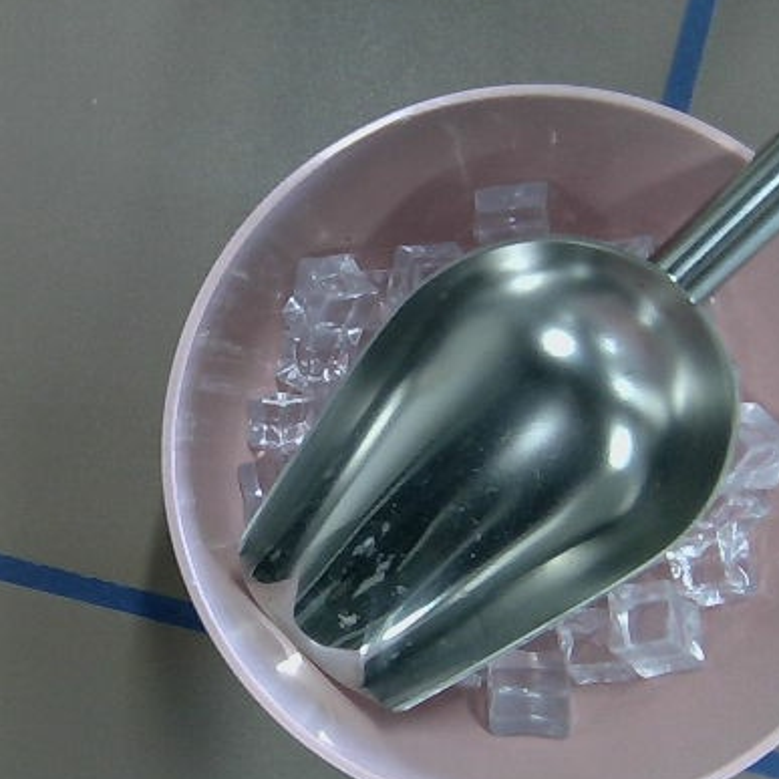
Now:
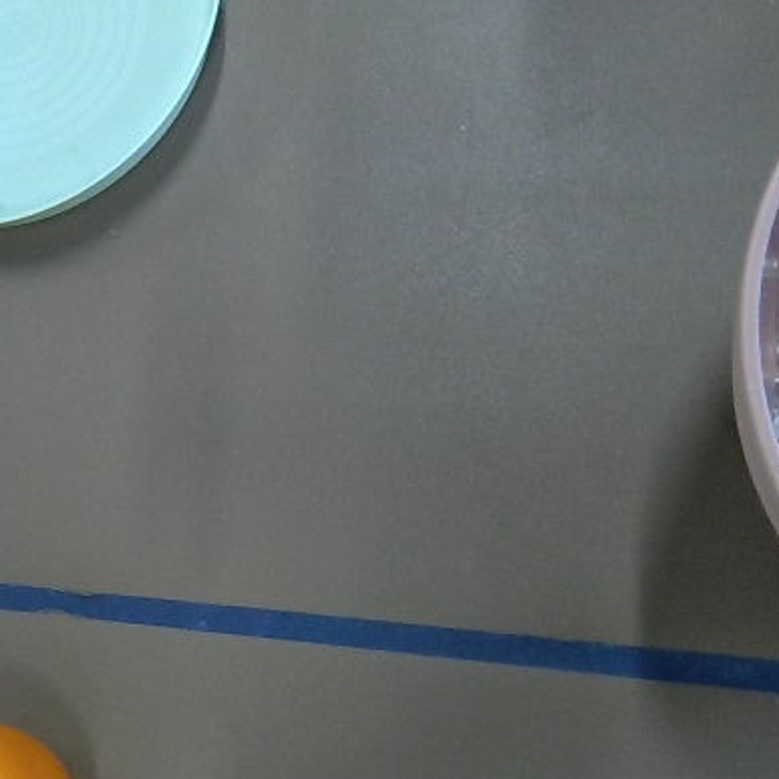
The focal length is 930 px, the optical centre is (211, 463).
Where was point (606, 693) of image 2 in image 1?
[110, 624]
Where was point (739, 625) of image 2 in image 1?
hidden
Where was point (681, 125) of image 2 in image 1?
[275, 146]
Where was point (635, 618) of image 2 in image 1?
[144, 566]
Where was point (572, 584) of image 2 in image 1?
[102, 531]
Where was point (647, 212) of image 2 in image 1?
[230, 219]
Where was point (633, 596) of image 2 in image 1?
[147, 549]
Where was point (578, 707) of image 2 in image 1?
[86, 632]
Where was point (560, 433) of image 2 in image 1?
[119, 401]
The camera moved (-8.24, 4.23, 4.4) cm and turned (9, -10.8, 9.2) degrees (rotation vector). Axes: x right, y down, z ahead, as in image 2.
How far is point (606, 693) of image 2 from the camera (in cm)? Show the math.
In image 1: (110, 624)
Lens distortion: small
With the camera's turn undone = (110, 624) rotated by (-9, 10.8, -9.2) degrees = (325, 780)
Shift in x = 325 − 606 = -281 px
Pixels from centre = 325 − 211 = 114 px
Depth = (focal length × move right − pixels from centre × move ahead) / shift = (930 × (-8.24) − 114 × 4.4) / (-281) = (-7663.2 − 501.6) / (-281) = -8164.8 / (-281) = 29.1 cm
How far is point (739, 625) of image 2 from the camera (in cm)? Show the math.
In image 1: hidden, so can't triangulate
Depth by eye ≈ 28.4 cm
